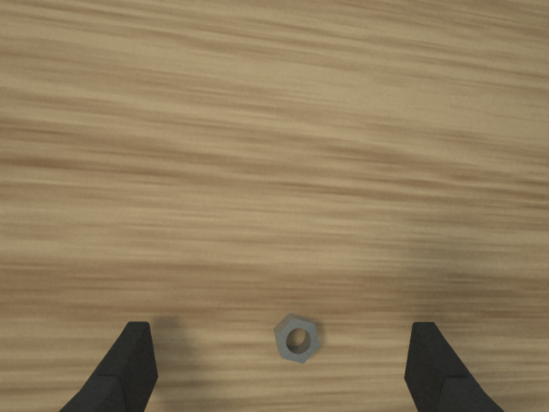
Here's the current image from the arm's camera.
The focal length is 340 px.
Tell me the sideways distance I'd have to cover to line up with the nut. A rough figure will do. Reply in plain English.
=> 10 millimetres right to line up with the nut.
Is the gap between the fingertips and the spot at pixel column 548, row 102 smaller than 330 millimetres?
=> Yes.
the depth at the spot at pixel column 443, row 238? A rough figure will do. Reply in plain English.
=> About 158 millimetres from the camera.
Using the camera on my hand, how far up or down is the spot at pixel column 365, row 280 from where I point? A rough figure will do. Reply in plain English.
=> Offset is 11 millimetres up.
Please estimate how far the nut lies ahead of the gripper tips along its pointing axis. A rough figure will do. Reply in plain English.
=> 12 millimetres more.
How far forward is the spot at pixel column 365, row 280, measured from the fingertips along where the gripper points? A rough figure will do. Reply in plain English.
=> Roughly 31 millimetres ahead of the tips.
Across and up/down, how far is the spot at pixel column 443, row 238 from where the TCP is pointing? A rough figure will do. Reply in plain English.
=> The move is 76 millimetres right and 25 millimetres up.
